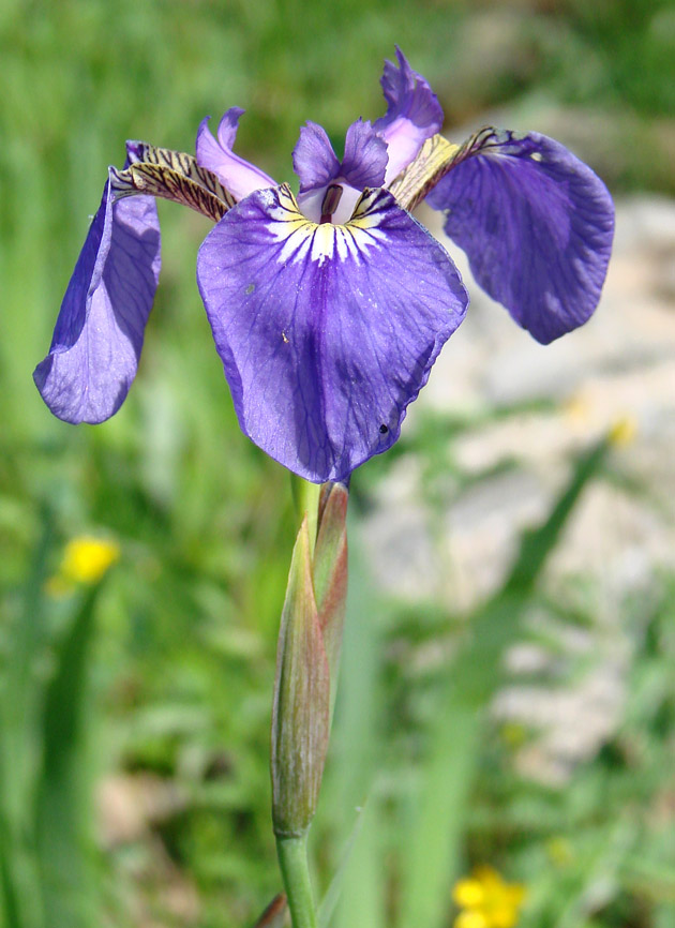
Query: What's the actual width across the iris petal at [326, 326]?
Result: About 0.041m
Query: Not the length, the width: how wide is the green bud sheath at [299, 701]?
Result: About 0.008m
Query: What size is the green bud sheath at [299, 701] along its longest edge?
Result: About 0.047m
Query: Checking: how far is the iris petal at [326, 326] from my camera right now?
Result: About 0.202m
